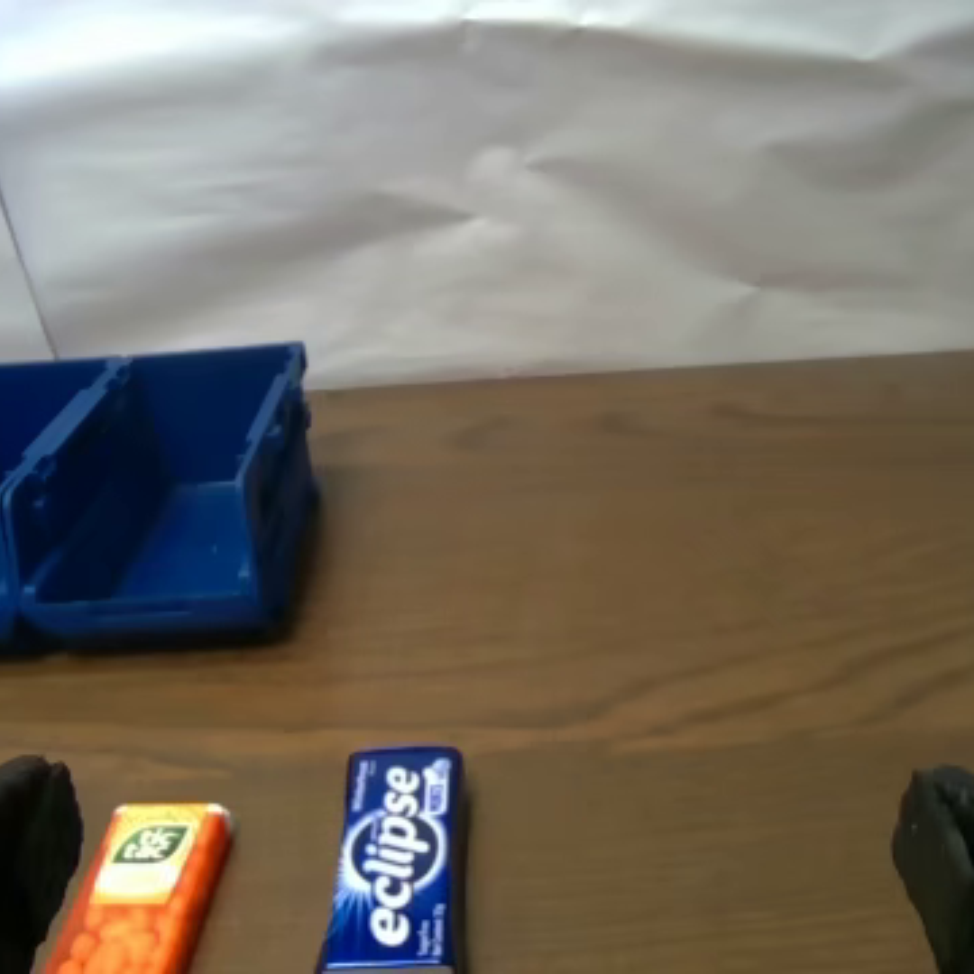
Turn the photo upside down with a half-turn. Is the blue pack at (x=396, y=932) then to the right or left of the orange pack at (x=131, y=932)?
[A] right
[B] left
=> [B] left
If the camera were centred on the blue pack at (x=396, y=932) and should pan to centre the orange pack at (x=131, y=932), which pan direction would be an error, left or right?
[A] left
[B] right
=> [B] right
